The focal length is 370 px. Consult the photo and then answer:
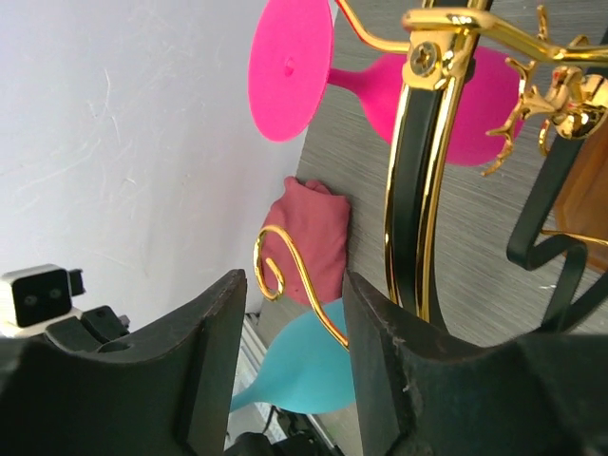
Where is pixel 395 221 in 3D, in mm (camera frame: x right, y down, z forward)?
(28, -3, 109)

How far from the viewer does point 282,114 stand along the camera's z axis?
0.183m

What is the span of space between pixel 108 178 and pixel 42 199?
92 millimetres

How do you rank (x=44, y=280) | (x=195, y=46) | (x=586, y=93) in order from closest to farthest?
(x=586, y=93) → (x=44, y=280) → (x=195, y=46)

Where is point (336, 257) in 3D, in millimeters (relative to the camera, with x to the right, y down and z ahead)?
(53, 36, 525)

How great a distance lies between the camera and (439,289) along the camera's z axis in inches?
16.48

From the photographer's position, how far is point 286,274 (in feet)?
2.048

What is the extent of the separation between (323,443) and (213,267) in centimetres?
36.5

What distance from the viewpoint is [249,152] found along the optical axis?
65.6cm

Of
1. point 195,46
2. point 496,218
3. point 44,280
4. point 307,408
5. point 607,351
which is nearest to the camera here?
point 607,351

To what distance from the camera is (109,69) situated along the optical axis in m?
0.496

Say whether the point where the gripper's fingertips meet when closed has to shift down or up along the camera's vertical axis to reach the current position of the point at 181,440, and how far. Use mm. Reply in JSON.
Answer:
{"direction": "down", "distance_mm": 23}

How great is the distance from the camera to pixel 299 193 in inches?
23.50

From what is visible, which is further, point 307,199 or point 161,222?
point 161,222

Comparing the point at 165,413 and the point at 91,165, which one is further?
the point at 91,165

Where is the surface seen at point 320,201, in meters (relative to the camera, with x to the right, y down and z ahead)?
(0.032, -0.045, 0.549)

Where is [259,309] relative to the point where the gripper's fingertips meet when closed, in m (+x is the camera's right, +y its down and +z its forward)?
(-0.084, 0.152, 0.674)

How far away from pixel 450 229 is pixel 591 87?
0.947ft

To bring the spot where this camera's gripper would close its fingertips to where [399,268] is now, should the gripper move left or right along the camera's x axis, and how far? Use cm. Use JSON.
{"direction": "right", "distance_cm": 3.3}

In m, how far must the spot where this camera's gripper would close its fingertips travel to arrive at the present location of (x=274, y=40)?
0.121

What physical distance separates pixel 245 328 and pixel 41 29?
0.609 m

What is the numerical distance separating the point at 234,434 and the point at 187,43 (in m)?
0.801

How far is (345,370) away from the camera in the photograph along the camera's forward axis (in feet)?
0.865

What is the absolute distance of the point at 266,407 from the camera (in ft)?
2.406

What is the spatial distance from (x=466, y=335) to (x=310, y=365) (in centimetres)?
21.3

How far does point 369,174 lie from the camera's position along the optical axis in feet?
1.672

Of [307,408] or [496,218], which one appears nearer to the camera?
[307,408]
